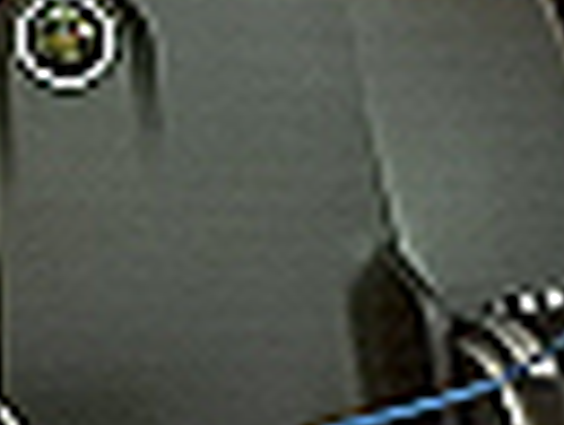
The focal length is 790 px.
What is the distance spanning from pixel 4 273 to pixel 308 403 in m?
0.175

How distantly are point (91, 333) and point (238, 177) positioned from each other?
120 millimetres

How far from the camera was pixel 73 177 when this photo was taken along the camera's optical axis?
0.436 meters

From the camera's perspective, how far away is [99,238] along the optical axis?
432 millimetres

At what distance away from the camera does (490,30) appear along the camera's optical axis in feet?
1.882

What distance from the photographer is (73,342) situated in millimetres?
415

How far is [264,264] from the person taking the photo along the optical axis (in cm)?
44.2

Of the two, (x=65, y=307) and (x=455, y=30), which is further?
(x=455, y=30)

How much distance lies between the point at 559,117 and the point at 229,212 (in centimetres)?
25.9

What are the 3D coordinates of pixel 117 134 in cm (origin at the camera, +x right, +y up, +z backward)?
(-9.3, 4.4, -44.7)

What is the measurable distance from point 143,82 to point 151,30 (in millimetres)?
35

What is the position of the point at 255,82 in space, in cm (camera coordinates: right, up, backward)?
(-1.6, 7.9, -47.5)

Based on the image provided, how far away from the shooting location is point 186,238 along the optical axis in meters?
0.440

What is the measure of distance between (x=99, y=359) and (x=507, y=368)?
0.676 feet

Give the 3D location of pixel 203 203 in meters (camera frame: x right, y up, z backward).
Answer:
(-0.044, 0.005, -0.447)

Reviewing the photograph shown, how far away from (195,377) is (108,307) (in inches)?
2.34

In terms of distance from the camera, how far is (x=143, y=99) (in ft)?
1.502

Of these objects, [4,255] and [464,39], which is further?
[464,39]

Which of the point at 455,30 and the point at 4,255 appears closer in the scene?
the point at 4,255

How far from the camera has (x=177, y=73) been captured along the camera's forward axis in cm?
46.7

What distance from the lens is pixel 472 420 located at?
374 millimetres
